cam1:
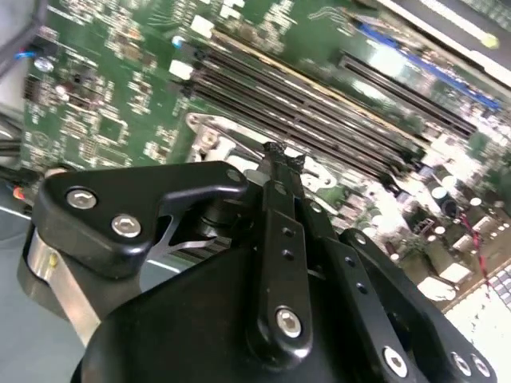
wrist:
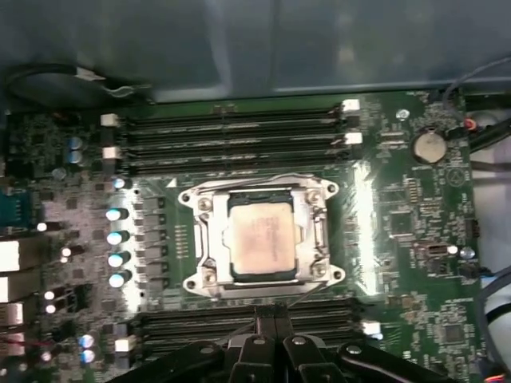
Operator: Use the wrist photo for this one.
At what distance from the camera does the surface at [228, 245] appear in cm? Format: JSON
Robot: {"estimate_cm": 19.8}
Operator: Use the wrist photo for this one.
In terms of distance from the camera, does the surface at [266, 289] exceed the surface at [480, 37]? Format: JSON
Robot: {"estimate": true}
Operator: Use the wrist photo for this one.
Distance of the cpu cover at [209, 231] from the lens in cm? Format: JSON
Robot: {"estimate_cm": 20.0}
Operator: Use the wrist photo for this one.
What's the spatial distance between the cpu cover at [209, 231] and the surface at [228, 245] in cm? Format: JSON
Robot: {"estimate_cm": 1.5}
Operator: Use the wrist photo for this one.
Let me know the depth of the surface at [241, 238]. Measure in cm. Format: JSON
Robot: {"estimate_cm": 19.7}
